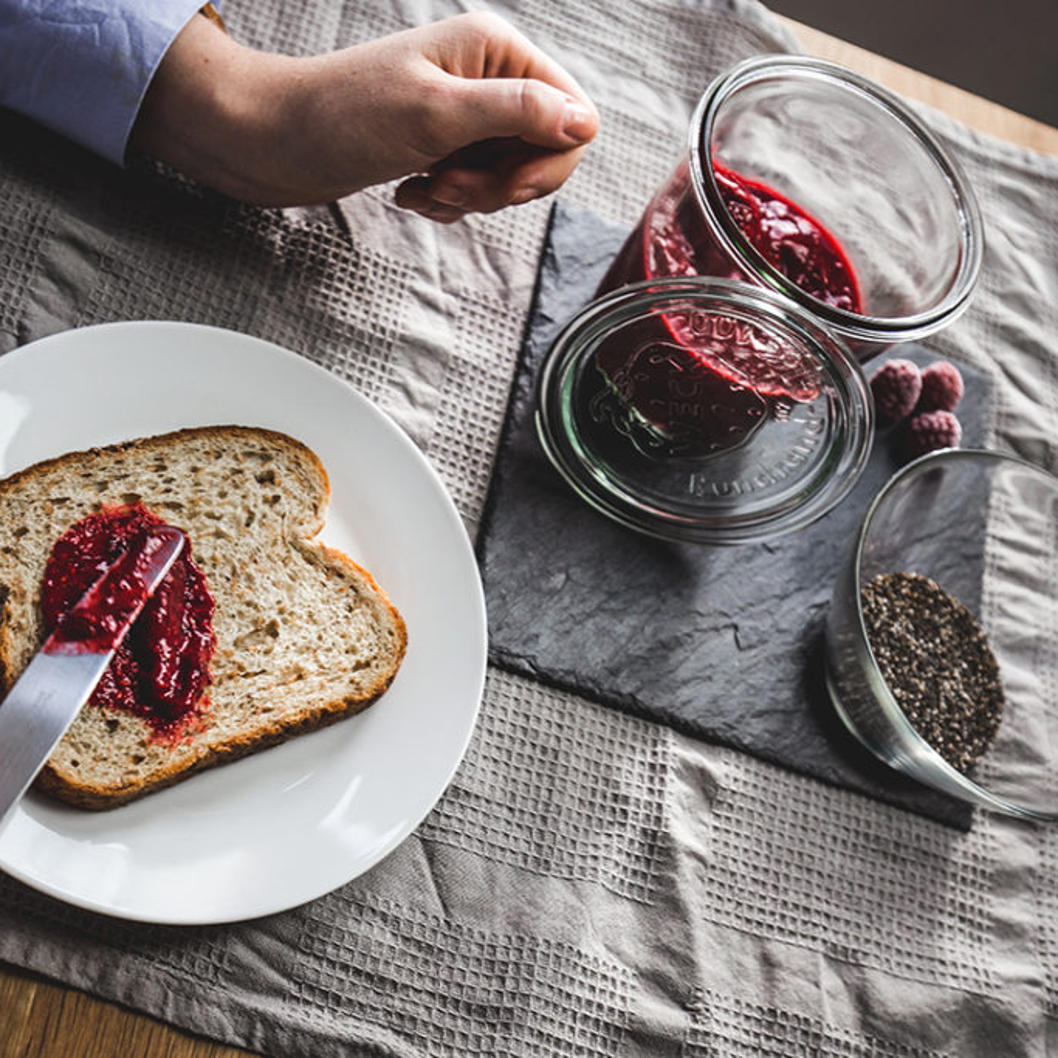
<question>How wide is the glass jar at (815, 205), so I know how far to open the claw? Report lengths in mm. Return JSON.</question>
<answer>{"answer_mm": 102}</answer>
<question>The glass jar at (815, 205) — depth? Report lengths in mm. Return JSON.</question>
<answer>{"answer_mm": 507}</answer>
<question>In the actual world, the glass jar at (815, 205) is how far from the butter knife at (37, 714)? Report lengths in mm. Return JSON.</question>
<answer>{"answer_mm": 302}</answer>
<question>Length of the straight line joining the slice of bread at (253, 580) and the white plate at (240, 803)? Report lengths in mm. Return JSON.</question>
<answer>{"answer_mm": 66}</answer>
